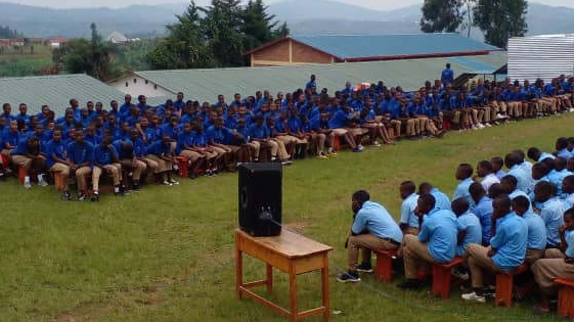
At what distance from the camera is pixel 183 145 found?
1637 centimetres

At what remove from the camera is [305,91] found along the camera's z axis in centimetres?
2208

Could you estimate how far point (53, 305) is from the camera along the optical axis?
8944 mm

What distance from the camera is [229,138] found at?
16885mm

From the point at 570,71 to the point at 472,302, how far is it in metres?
24.0

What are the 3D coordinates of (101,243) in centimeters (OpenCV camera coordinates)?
(-264, 119, 1124)

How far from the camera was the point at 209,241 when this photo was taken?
11454mm

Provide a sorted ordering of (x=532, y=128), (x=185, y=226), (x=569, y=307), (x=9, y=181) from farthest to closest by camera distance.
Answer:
(x=532, y=128), (x=9, y=181), (x=185, y=226), (x=569, y=307)

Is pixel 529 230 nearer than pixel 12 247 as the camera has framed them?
Yes

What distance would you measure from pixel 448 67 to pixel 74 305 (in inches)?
813

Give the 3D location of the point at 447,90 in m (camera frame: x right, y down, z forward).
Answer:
(4.74, -2.08, 22.67)

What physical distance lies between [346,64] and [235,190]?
18.4 m

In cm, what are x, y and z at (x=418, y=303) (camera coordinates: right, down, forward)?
(153, 164, 886)

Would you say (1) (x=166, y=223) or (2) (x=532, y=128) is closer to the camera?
(1) (x=166, y=223)

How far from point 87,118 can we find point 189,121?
84.2 inches

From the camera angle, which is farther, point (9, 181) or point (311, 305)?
point (9, 181)

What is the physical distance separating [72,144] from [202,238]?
3962mm

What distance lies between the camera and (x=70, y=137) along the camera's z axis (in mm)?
14584

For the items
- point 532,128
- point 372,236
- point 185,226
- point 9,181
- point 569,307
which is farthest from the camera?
point 532,128

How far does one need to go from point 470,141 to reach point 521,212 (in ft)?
40.2

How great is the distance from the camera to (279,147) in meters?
17.4

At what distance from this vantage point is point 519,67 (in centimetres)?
3180

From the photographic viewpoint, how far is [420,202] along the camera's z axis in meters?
9.08
